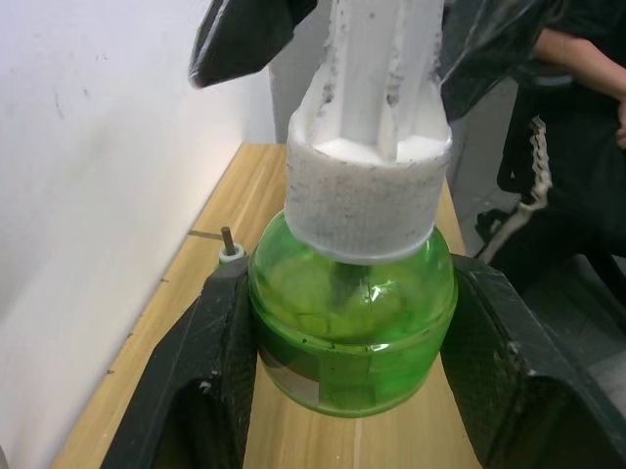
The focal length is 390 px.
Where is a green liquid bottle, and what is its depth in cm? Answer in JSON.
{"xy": [350, 336], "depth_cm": 6.6}
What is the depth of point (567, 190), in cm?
85.3
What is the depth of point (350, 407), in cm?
7.7
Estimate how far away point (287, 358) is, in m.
0.07
